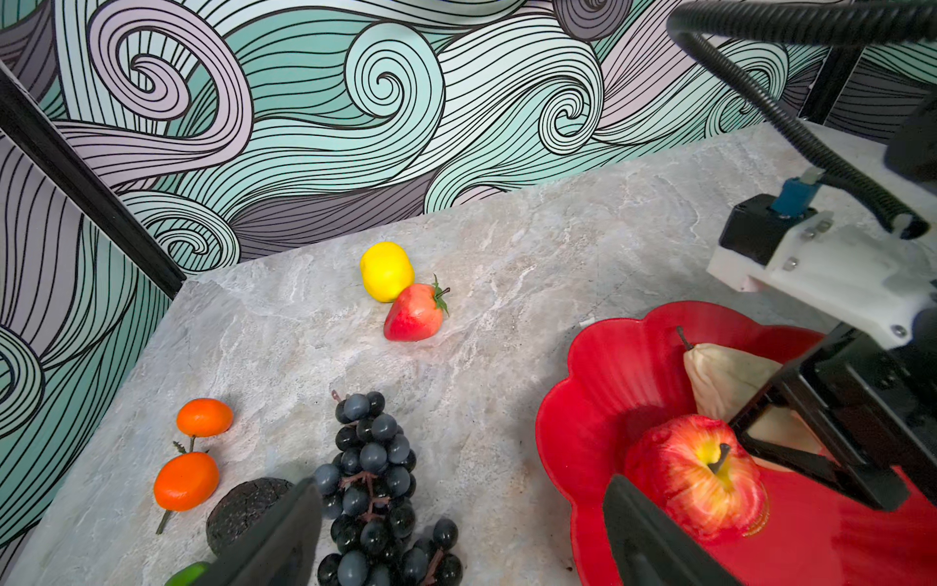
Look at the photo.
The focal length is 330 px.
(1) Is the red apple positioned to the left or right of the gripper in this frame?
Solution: Right
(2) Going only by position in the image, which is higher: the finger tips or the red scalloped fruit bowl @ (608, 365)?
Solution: The red scalloped fruit bowl @ (608, 365)
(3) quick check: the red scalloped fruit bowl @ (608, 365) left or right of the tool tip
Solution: Right
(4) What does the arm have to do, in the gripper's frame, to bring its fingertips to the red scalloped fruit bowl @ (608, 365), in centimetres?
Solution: Right: 12.5 centimetres, then down: 8.7 centimetres, then forward: 16.5 centimetres
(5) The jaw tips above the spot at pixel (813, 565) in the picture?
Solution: Yes
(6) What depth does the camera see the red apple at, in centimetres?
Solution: About 19.1 centimetres
